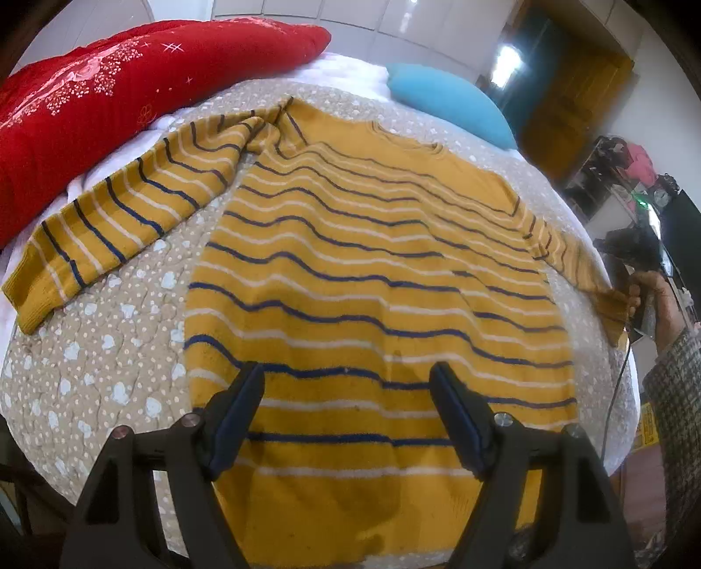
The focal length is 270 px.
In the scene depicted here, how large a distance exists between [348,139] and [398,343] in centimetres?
31.0

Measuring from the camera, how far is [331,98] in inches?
17.56

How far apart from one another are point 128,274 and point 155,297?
1.57 inches

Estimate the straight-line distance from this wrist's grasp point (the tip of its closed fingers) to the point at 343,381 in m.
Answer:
0.030

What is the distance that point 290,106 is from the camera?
32.3 centimetres

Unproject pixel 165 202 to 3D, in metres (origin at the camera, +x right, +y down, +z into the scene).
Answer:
(-0.173, -0.087, 0.205)

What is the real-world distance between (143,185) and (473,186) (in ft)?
1.464

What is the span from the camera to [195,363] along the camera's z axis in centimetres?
12.7

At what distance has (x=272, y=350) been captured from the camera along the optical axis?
0.155 meters

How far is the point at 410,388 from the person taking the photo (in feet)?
0.564

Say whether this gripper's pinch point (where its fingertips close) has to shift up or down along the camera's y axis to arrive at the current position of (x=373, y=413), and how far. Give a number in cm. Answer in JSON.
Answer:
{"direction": "down", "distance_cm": 3.5}

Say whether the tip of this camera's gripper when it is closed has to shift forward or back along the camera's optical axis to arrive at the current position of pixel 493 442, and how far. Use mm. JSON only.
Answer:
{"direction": "back", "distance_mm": 67}

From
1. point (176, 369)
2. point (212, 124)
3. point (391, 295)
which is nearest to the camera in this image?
point (176, 369)

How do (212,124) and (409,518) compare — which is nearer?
(409,518)

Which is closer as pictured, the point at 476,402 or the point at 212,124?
the point at 476,402

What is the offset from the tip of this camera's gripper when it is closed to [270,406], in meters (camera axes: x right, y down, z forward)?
(-0.043, 0.029, 0.008)

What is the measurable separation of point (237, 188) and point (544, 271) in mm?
409

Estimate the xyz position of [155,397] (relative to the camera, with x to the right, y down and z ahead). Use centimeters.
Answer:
(-11.9, 6.5, 12.8)

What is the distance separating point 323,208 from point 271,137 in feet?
0.462

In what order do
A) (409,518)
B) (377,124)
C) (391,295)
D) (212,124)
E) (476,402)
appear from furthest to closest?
(377,124) → (212,124) → (391,295) → (409,518) → (476,402)

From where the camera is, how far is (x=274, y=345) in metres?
0.157

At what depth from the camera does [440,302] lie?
0.209 meters

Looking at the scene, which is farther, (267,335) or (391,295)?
(391,295)

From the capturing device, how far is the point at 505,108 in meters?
2.055

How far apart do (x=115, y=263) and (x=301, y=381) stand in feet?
0.597

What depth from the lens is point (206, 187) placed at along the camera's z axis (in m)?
0.225

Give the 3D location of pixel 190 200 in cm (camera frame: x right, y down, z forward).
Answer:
(-14.7, -8.8, 21.4)
